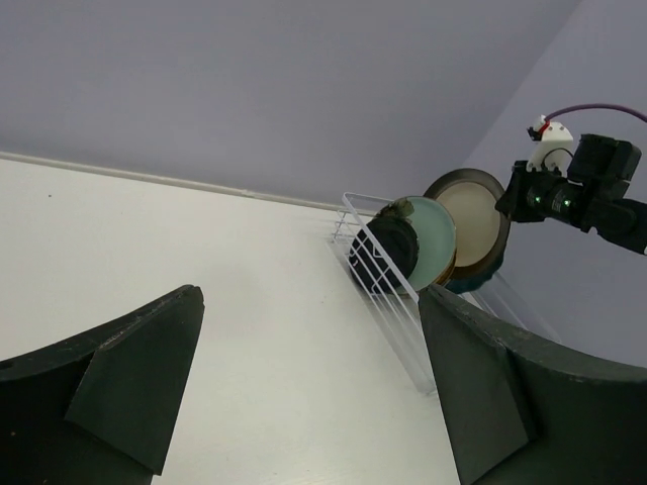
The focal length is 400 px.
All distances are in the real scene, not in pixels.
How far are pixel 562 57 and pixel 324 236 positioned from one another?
67.1cm

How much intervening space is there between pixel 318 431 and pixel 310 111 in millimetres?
585

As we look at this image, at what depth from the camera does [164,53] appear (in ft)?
2.027

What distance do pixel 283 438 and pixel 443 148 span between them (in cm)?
80.3

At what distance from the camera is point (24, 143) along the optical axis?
0.631 m

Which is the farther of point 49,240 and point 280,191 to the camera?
point 280,191

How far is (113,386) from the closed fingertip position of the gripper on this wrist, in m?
0.075

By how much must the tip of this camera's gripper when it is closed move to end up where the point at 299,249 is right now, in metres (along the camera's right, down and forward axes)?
(-0.046, -0.014, 0.620)

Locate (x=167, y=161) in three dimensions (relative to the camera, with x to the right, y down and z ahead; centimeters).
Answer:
(-30.2, -16.5, 74.7)

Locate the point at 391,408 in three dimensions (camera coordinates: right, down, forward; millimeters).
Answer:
(95, 232, 570)

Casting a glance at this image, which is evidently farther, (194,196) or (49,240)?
(194,196)

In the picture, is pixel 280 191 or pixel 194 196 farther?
pixel 280 191

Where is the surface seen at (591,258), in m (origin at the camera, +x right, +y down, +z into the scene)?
(0.542, 0.020, 0.799)

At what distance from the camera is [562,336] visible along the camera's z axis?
83.3 cm

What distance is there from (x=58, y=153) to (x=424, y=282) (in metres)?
0.661

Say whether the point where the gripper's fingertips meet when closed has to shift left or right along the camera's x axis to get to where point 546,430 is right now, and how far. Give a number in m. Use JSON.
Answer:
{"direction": "right", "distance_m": 0.043}

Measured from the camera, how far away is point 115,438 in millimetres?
90

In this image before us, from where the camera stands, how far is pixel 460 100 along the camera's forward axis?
36.09 inches

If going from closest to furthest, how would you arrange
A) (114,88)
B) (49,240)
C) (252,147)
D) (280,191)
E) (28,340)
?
1. (28,340)
2. (49,240)
3. (114,88)
4. (252,147)
5. (280,191)

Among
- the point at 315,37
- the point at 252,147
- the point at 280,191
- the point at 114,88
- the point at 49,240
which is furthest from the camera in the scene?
the point at 280,191

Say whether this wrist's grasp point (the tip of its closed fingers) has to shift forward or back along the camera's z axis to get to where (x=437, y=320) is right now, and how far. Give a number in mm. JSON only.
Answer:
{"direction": "back", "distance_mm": 19}

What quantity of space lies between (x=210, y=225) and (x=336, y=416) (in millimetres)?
385

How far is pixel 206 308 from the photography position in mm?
555

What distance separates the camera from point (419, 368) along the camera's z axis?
66.3 cm

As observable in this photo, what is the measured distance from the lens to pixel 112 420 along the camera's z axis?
0.089 metres

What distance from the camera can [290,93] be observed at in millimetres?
748

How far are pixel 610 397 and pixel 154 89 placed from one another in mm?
736
